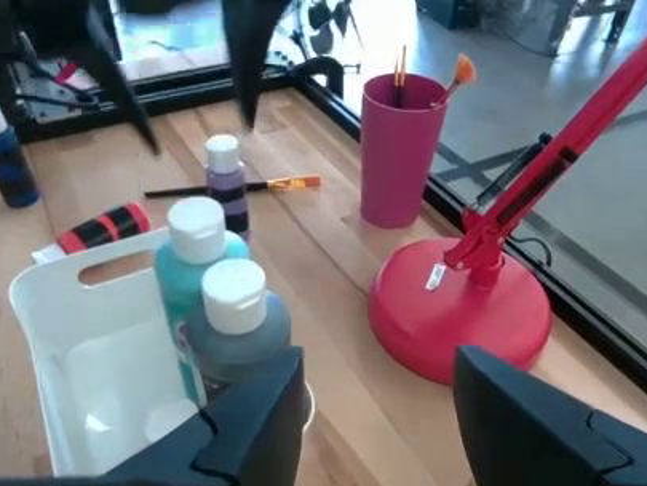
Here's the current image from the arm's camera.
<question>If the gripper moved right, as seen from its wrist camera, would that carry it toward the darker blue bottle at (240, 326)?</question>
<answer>no</answer>
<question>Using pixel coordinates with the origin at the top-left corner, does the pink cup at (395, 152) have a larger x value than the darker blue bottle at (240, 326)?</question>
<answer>yes</answer>
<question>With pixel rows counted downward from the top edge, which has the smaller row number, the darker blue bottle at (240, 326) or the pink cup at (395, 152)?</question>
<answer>the pink cup</answer>
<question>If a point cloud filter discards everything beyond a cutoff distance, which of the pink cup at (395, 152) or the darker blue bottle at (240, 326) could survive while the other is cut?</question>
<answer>the darker blue bottle</answer>
